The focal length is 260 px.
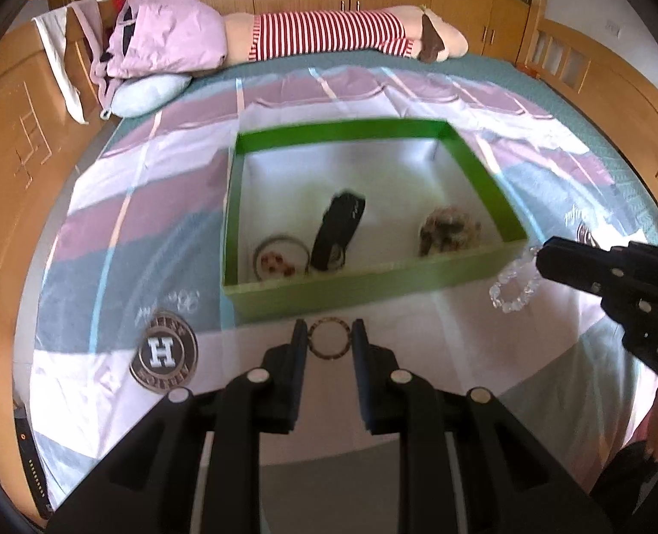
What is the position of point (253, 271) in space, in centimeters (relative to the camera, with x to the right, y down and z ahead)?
(-7.5, 0.5, 25.8)

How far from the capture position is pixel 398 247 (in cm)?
27.7

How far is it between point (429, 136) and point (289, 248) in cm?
24.2

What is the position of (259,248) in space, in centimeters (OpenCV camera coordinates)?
(-7.3, -1.9, 26.9)

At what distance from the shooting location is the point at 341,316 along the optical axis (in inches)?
9.51

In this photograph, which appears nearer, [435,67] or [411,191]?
[411,191]

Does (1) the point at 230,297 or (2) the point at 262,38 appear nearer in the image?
(1) the point at 230,297

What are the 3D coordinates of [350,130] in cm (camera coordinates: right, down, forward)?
(2.7, -16.7, 29.3)

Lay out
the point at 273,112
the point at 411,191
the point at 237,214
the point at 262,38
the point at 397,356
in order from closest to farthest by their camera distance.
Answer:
the point at 397,356 < the point at 237,214 < the point at 411,191 < the point at 273,112 < the point at 262,38

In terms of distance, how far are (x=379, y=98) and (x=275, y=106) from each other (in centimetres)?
20.8

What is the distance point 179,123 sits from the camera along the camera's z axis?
1.397 feet

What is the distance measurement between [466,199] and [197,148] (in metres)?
0.422

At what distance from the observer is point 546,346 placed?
0.703 ft

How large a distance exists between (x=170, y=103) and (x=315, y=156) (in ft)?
1.612

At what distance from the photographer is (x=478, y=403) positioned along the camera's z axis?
2.43 inches

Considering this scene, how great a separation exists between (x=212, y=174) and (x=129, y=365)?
26.1 cm

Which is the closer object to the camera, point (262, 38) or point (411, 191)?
point (411, 191)

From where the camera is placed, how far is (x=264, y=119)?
1.329ft

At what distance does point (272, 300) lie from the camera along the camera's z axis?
0.203 m

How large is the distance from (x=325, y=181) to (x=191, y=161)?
0.748 ft

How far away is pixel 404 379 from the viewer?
77 mm

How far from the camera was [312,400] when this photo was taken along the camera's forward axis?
0.669ft

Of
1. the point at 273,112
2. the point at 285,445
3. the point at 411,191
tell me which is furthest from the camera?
the point at 273,112
